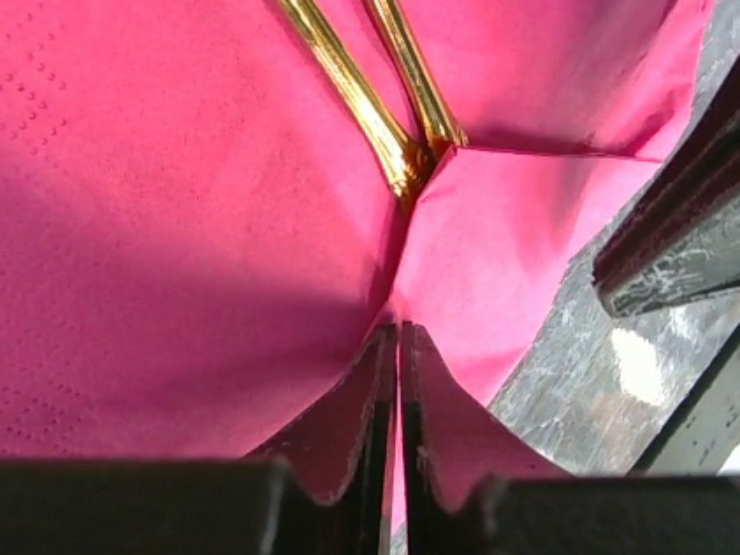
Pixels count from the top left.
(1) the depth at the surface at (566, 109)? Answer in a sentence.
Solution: Seen from the camera, the surface at (566, 109) lies at a depth of 15.9cm.
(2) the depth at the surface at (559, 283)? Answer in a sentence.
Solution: Seen from the camera, the surface at (559, 283) lies at a depth of 19.1cm.
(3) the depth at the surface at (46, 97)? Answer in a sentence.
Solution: Seen from the camera, the surface at (46, 97) lies at a depth of 8.9cm.
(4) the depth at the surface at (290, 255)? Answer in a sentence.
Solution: Seen from the camera, the surface at (290, 255) lies at a depth of 12.6cm.
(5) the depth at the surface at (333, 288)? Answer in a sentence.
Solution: Seen from the camera, the surface at (333, 288) lies at a depth of 13.6cm.
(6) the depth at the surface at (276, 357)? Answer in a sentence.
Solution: Seen from the camera, the surface at (276, 357) lies at a depth of 13.5cm.
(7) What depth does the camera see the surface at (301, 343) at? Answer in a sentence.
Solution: The surface at (301, 343) appears at a camera distance of 13.7cm.
